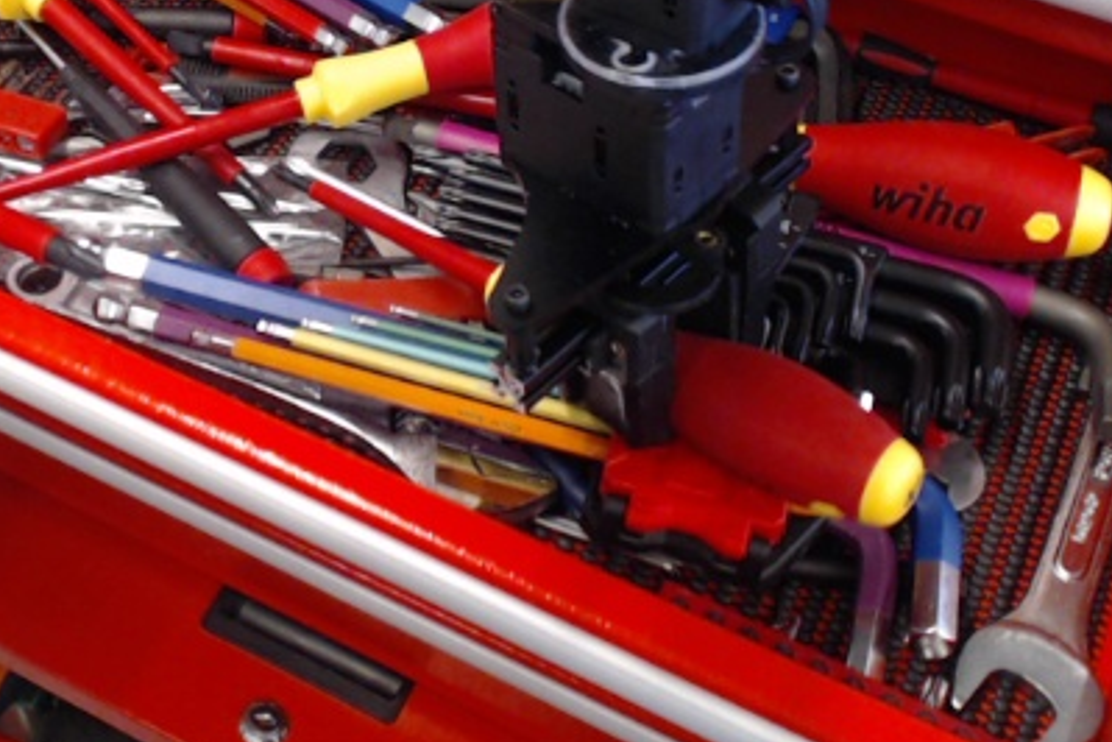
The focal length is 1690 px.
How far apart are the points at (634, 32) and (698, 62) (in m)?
0.014
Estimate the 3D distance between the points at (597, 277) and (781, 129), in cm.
6.0
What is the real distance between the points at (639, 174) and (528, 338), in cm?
4.0
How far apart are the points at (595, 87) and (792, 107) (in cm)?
6.3
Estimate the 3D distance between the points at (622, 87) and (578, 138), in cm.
3.1
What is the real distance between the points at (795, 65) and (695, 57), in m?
0.078
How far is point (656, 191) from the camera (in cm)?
34.2
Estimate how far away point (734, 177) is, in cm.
35.8
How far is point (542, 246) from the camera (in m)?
0.353
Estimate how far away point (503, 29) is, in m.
0.350
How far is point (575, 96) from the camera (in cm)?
34.4
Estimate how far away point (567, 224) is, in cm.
35.7
